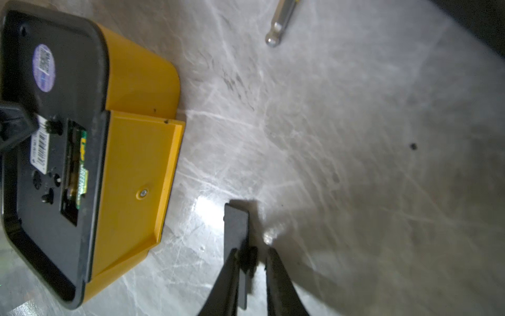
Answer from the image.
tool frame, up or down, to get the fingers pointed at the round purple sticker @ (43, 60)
up

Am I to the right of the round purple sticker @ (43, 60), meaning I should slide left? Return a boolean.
true

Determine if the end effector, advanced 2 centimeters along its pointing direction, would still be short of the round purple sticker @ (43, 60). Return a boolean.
true

